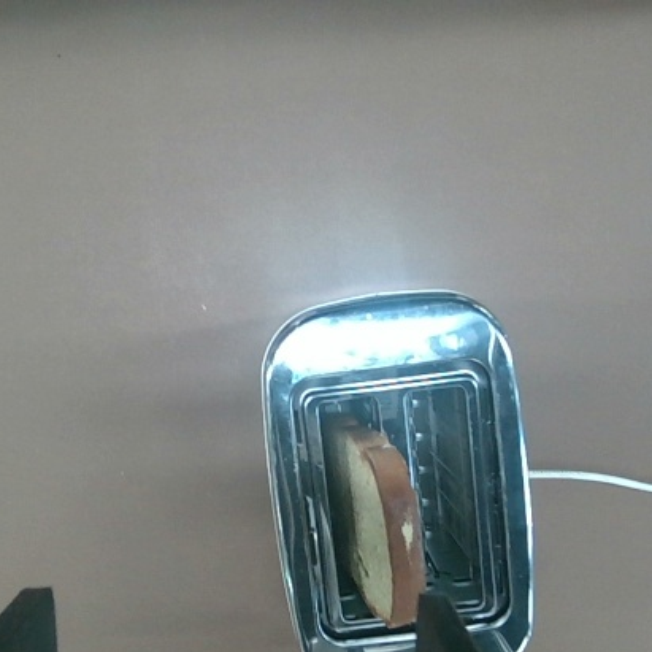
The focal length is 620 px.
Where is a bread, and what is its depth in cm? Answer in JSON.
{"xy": [376, 511], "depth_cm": 32.8}
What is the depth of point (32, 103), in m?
0.530
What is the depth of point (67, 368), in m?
0.553
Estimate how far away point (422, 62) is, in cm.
51.7
